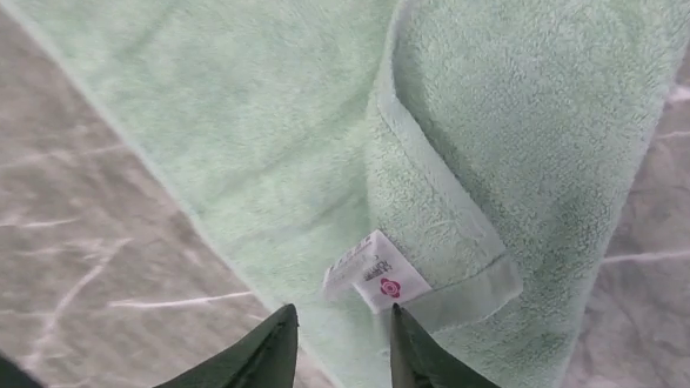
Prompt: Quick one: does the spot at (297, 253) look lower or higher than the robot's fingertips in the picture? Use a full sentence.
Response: In the picture, the spot at (297, 253) appears higher than the robot's fingertips.

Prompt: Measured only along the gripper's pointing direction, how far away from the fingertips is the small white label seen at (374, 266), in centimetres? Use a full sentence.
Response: Depth-wise, along the approach, the small white label seen at (374, 266) lies in front of the fingers by 3 cm.

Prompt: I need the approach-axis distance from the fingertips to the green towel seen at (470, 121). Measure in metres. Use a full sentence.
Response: The green towel seen at (470, 121) lies ahead of the gripper tips, along the gripper axis, by 0.05 m.

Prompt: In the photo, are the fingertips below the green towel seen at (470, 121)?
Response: Yes.

